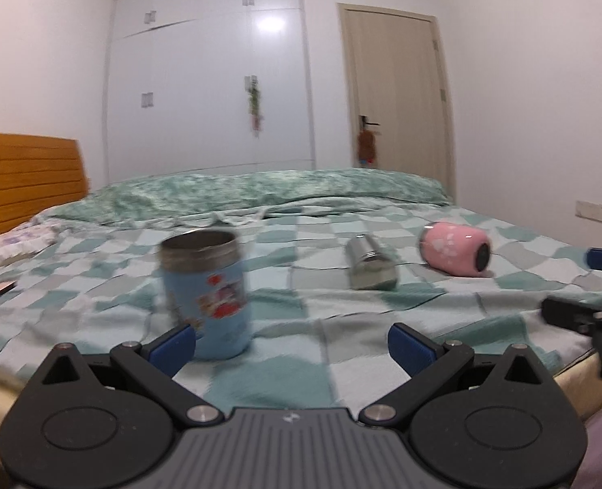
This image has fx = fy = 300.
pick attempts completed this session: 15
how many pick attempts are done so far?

15 pick attempts are done.

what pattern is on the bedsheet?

green, grey and white checks

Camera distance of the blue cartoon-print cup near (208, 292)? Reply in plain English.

The distance from the camera to the blue cartoon-print cup near (208, 292) is 24.2 cm.

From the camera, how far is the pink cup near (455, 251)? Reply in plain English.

The camera sees the pink cup near (455, 251) at a depth of 42.2 cm.

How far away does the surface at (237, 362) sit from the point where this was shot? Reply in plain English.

Seen from the camera, the surface at (237, 362) lies at a depth of 25.5 cm.

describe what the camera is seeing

A black two-fingered gripper faces a bed with a checked sheet holding a blue printed cup, a pink cup-like item and a small silvery object, with a wardrobe and a door behind.

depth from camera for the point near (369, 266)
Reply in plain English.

The z-distance from the camera to the point near (369, 266) is 38.9 cm.

